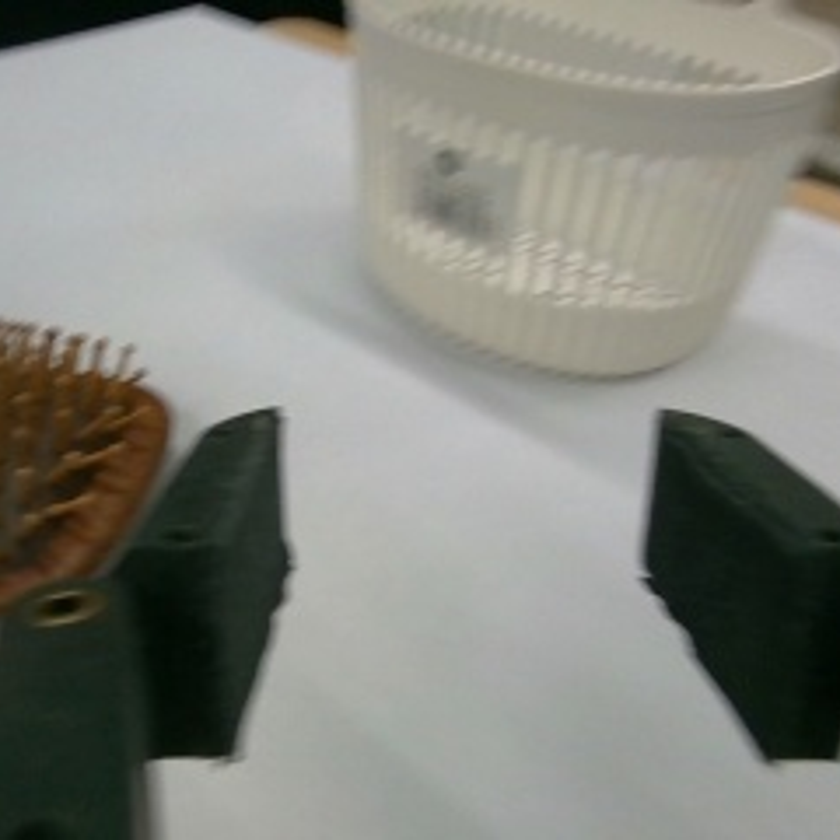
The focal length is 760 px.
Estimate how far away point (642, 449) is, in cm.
23.8
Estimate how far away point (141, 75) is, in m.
0.471
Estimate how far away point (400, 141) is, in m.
0.240
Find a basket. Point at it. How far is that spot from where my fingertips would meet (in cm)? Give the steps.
Where the fingertips would meet: pixel (460, 464), depth: about 11.2 cm
Basket: pixel (589, 131), depth: about 20.0 cm
Ahead = object depth - fingertip depth = 20.0 - 11.2 = 8.8 cm
Right of the fingertips: about 4.1 cm
Down from the fingertips: about -8.3 cm
Straight-line distance = sqrt(ahead^2 + right^2 + down^2) = sqrt(8.8^2 + 4.1^2 + (-8.3)^2) = 12.8 cm
